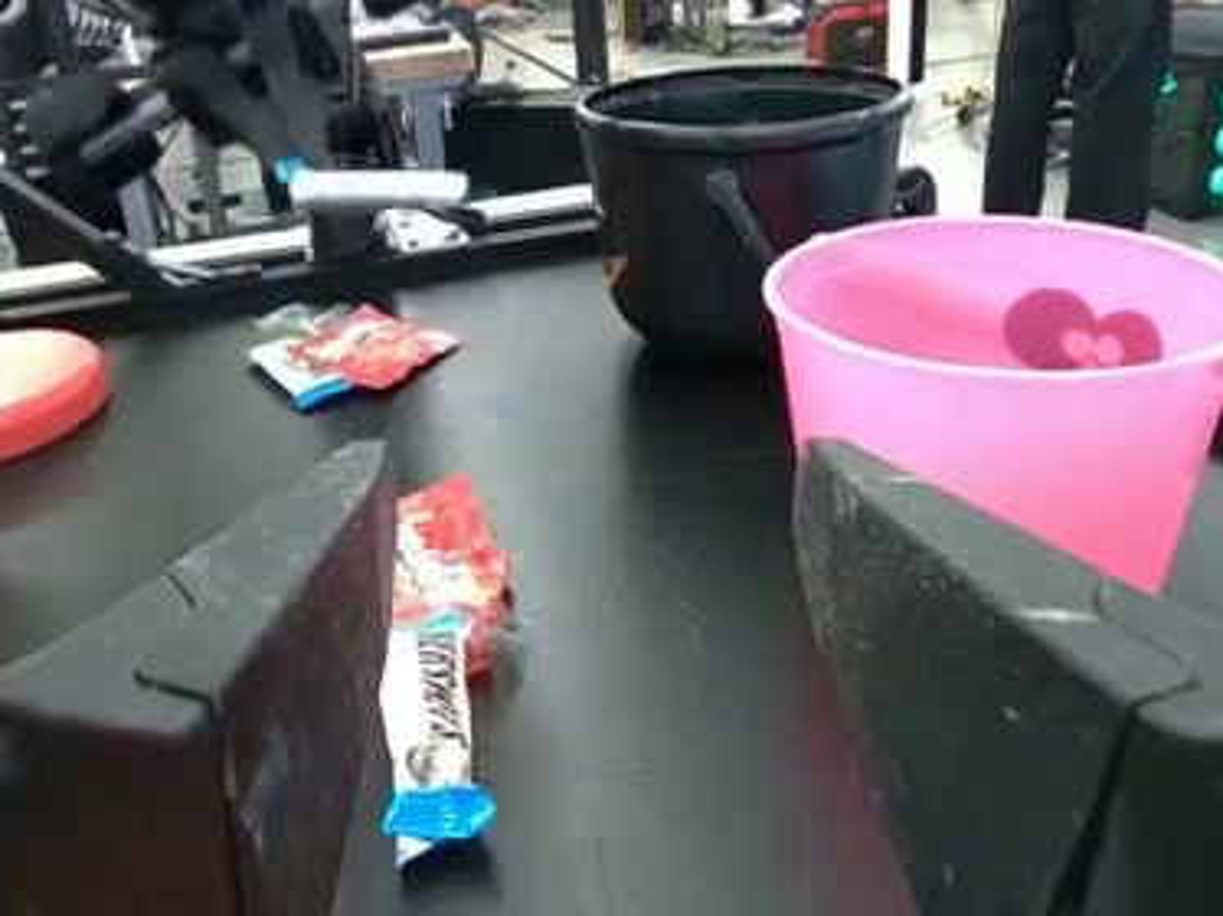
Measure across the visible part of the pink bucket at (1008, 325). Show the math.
Actual size ≈ 14.0 cm
Edges: (776, 261), (1213, 437)
Size in pixels = √((1213 - 776)² + (437 - 261)²) = 471 px
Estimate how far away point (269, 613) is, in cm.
6.9
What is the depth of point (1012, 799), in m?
0.071
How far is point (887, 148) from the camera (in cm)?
52.8
